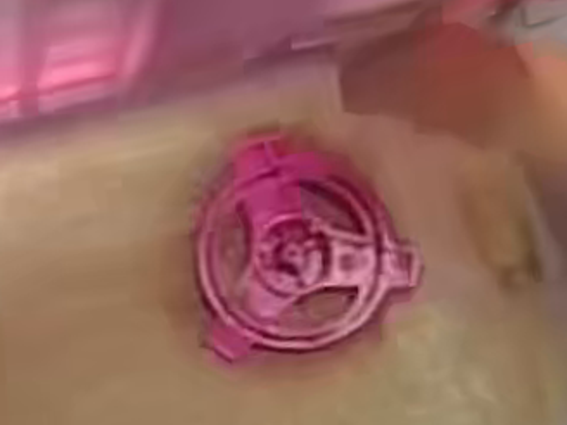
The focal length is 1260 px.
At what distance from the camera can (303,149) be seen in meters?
0.331

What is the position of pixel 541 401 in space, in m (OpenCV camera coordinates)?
(0.062, 0.047, 0.319)

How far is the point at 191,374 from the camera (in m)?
0.319

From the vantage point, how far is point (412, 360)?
32.5 cm

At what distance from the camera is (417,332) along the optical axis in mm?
326

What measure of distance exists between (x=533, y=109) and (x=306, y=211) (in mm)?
97

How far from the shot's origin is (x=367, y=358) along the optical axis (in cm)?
32.5

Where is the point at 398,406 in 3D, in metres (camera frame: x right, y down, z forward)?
(0.028, 0.049, 0.323)

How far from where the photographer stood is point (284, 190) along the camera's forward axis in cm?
32.9

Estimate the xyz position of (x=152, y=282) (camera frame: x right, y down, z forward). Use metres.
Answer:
(-0.034, 0.018, 0.323)

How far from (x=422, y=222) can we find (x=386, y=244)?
0.011 metres

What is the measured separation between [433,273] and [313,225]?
0.105 ft

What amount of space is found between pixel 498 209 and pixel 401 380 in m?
0.048

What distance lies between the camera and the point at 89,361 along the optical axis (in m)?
0.313

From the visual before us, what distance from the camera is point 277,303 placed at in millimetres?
326

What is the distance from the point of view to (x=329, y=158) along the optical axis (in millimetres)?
330
